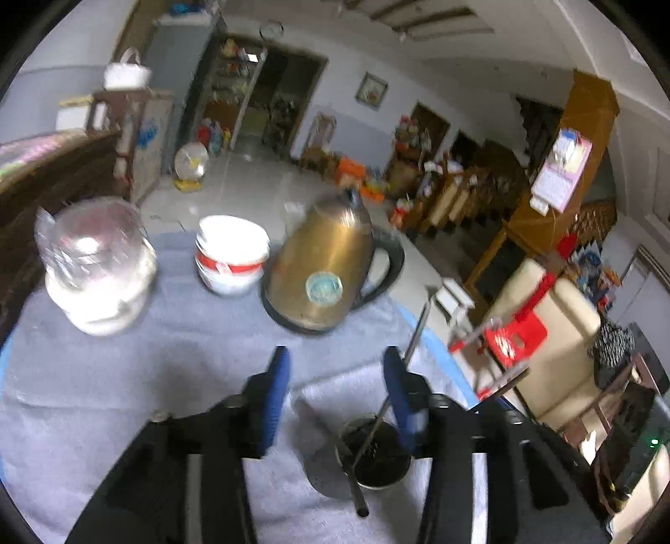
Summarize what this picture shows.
A black gripper with blue fingertips reaches over a cloth-covered table holding a kettle, stacked bowls and a dark cup with sticks in it, in a cluttered room with a staircase.
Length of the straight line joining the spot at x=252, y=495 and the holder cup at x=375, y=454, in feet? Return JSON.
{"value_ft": 0.5}
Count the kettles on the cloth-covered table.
There is one kettle on the table.
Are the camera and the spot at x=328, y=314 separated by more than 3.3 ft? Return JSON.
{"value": false}
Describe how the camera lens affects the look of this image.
The wide-angle lens gives a fisheye look, with a tilted, distorted view and dark rounded corners.
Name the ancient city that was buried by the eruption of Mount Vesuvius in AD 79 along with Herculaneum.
Pompeii
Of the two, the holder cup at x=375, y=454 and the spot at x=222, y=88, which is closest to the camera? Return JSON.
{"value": "holder cup at x=375, y=454"}
